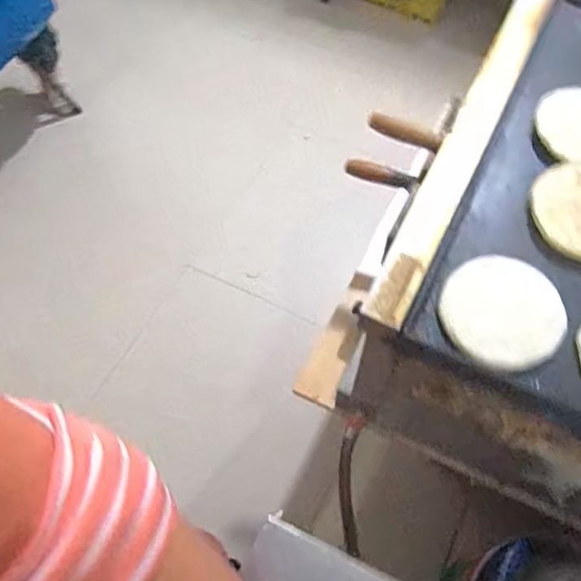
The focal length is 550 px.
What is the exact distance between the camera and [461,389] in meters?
0.56

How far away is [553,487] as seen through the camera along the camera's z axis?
0.65m

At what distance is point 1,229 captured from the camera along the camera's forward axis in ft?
5.22

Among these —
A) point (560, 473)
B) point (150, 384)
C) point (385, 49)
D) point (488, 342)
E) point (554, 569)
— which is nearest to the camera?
point (488, 342)

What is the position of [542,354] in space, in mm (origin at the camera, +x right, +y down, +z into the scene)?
(249, 64, 518)

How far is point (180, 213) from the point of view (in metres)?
1.68

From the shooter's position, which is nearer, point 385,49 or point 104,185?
point 104,185

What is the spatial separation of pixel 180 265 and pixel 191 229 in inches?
4.97

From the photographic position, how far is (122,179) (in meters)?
1.72

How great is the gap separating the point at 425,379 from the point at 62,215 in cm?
135.9

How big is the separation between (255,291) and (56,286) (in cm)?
53.4

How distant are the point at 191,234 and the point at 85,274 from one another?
306 mm

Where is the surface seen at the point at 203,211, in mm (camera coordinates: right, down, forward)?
(-254, -234, 1678)

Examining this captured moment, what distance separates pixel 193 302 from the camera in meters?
1.54

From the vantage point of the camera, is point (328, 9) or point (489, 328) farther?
point (328, 9)

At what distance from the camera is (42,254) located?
1.60m

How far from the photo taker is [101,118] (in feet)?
5.81

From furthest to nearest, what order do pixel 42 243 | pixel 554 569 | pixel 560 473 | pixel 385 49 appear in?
pixel 385 49 → pixel 42 243 → pixel 554 569 → pixel 560 473

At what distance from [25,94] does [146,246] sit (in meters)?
0.60

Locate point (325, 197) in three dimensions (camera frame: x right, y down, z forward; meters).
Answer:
(0.106, -0.275, 1.634)

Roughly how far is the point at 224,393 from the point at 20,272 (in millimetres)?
653

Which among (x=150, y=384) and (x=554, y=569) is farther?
(x=150, y=384)

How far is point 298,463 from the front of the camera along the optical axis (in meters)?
1.26
